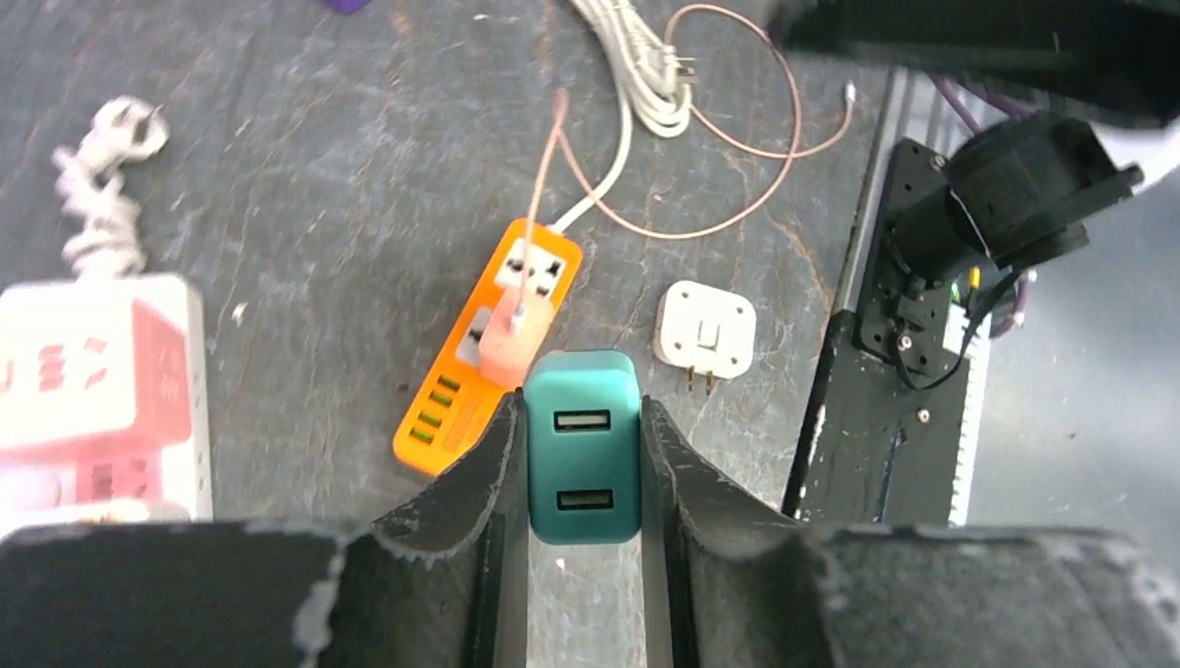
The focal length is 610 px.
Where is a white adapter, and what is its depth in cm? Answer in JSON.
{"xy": [706, 319], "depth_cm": 39.9}
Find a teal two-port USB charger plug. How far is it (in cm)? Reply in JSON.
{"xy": [579, 386], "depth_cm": 13.3}
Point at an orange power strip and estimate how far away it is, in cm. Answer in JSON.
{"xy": [444, 423], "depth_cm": 32.2}
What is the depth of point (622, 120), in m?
0.441
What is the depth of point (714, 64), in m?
0.483
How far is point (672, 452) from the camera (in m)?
0.104
